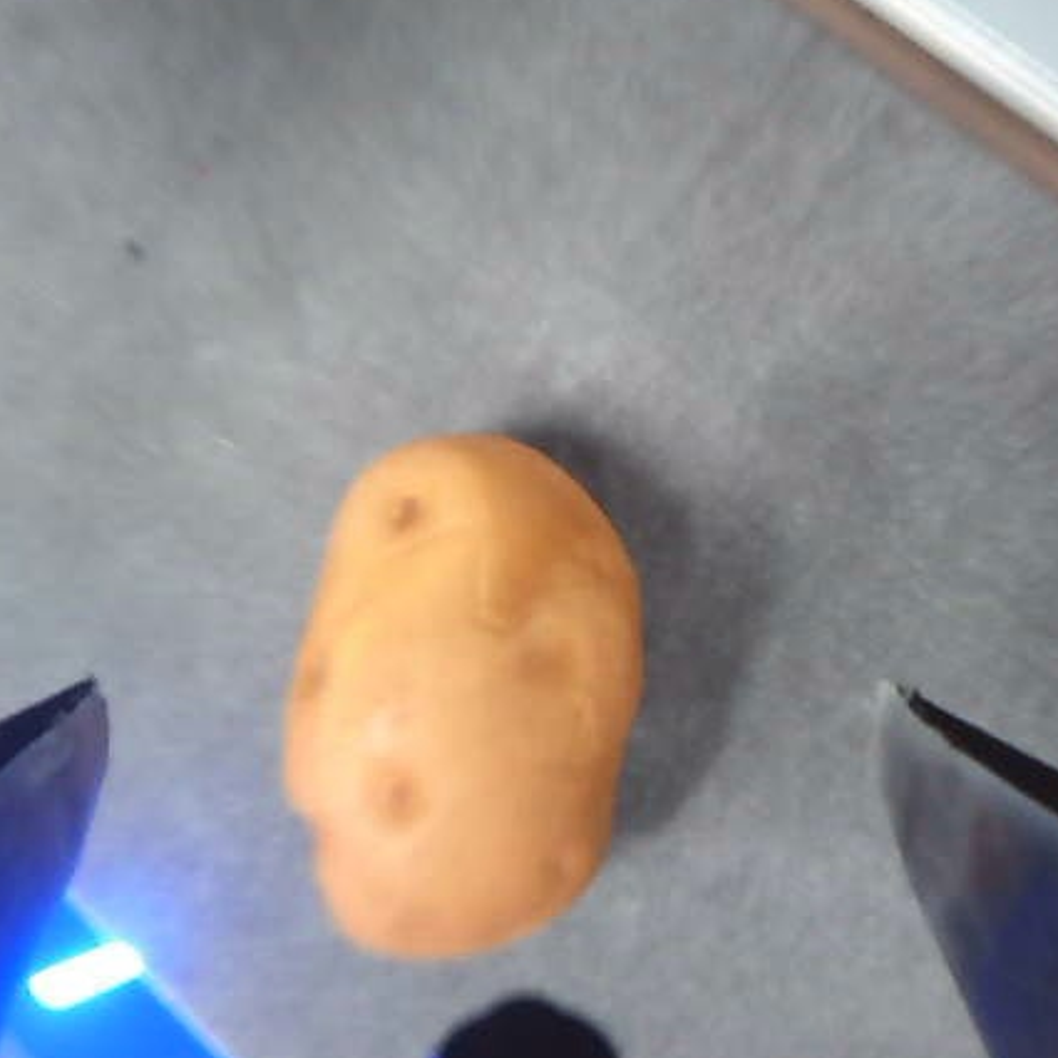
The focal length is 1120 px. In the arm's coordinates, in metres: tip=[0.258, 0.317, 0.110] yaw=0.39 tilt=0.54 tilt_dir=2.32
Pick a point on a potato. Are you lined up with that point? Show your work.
Potato: at (463, 694)
Going straight down, the gripper lands at: (570, 693)
Error right in the image ≈ -0.017 m
Error up in the image ≈ -0.001 m
Image right, in the arm's axes = (cos(yaw), sin(yaw)) = (cos(0.39), sin(0.39)) = (0.925, 0.380)
Image up, in the arm's axes = (-sin(yaw), cos(yaw)) = (-0.380, 0.925)
Move = error right × image right + error up × image up = -0.017 × (0.925, 0.380) + (-0.001) × (-0.380, 0.925) = (-0.015, -0.007) m
New position = tip + move = (0.258, 0.317) + (-0.015, -0.007) = (0.243, 0.310) m
Distance to move = √((-0.015)² + (-0.007)²) = 0.017 m
Lined up (within 0.02 m)? 0.017 < 0.02, so yes
